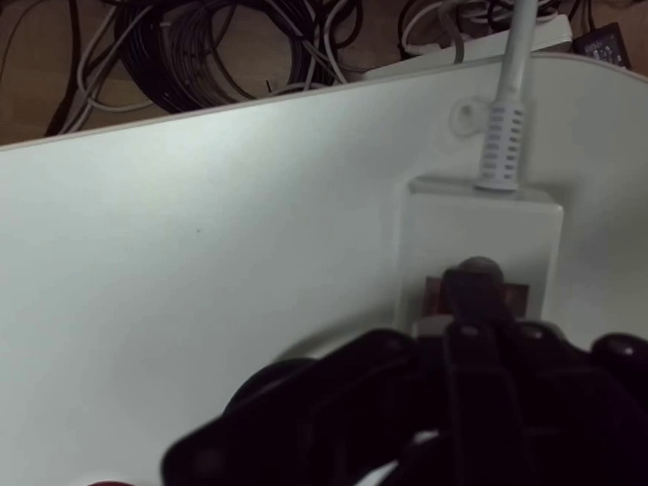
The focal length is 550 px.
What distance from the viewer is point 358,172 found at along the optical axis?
0.681ft

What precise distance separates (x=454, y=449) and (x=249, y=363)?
0.162 meters

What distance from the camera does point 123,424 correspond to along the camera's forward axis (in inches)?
9.71

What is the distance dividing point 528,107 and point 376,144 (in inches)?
2.24

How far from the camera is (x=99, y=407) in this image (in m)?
0.246

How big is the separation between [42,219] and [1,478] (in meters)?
0.125

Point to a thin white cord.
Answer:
(519, 44)

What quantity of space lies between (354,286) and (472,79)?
90 millimetres

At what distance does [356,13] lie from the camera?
0.880 m

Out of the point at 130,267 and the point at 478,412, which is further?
the point at 130,267

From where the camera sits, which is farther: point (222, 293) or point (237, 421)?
point (222, 293)

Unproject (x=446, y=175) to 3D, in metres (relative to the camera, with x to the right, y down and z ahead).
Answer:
(0.046, -0.025, 0.204)

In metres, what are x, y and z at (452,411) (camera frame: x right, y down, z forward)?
(0.021, 0.028, 0.090)

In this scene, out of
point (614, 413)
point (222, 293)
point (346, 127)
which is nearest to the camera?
point (614, 413)

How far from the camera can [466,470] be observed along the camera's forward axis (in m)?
0.073

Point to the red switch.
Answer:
(516, 299)

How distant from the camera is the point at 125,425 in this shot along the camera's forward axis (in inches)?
9.70

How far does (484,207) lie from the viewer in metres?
0.185

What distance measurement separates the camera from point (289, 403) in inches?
3.95
